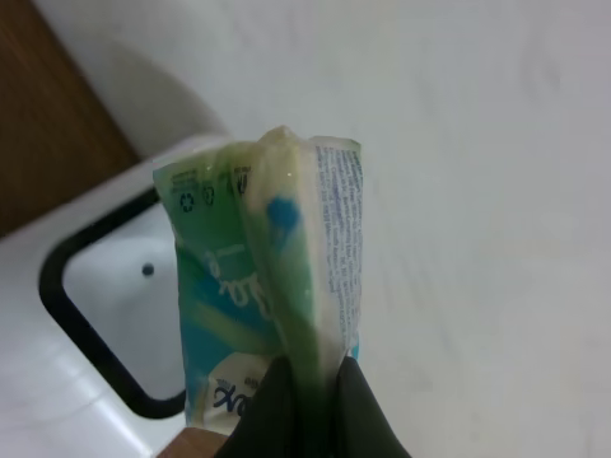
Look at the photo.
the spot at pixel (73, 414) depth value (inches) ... 5.1
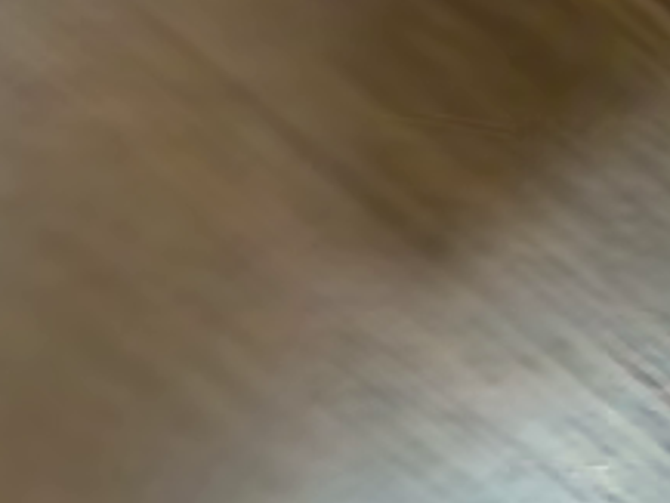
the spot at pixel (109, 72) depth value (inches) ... 4.2
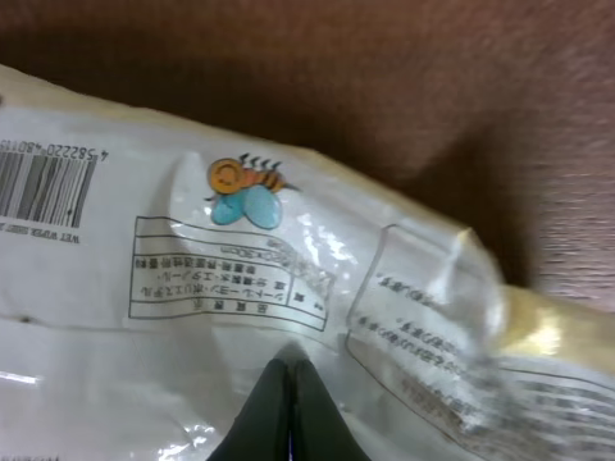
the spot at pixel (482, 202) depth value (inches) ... 4.4
